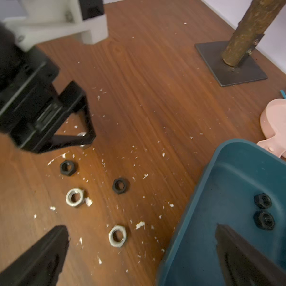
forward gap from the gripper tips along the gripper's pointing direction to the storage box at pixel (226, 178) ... 7 inches
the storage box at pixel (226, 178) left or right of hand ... Right
